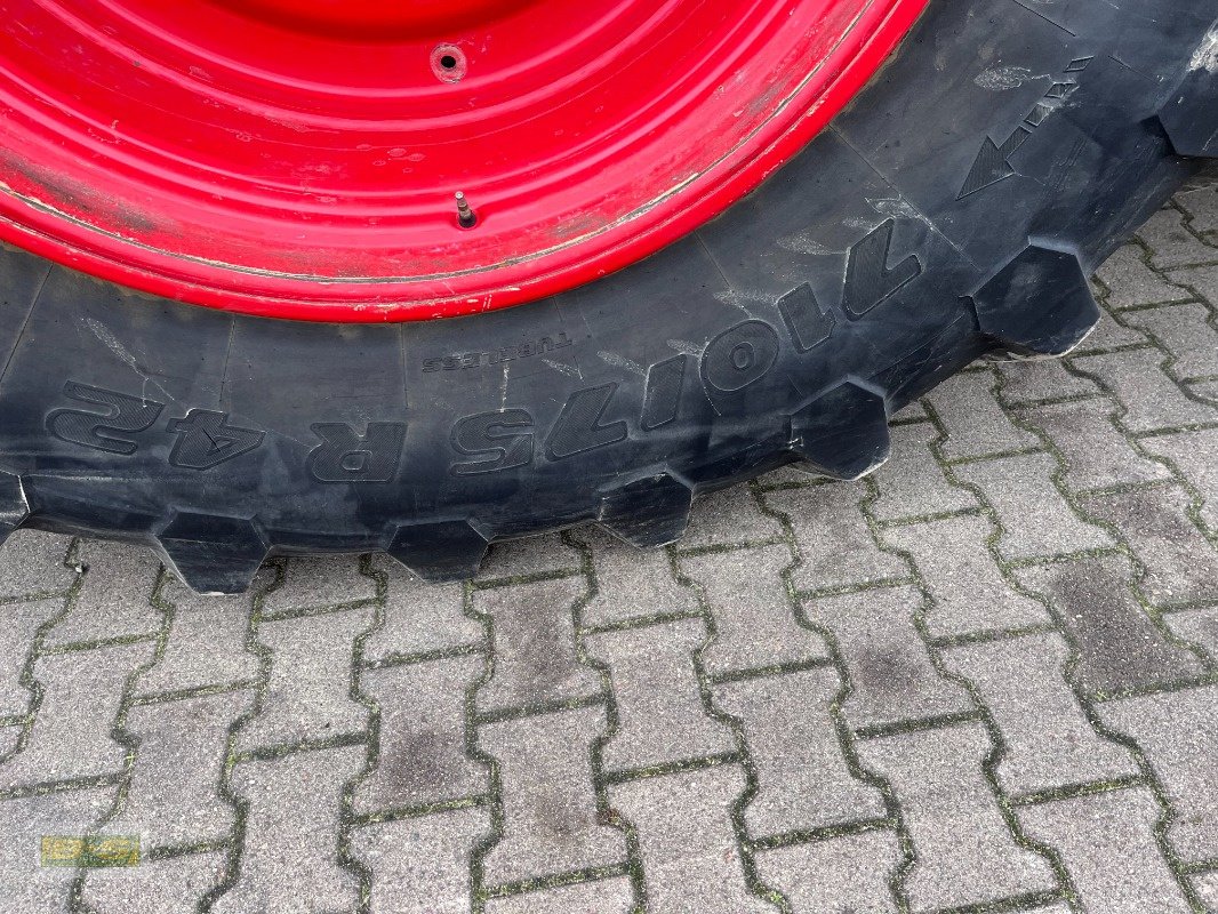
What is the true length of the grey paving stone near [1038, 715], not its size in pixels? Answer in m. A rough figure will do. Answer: Roughly 0.2 m.
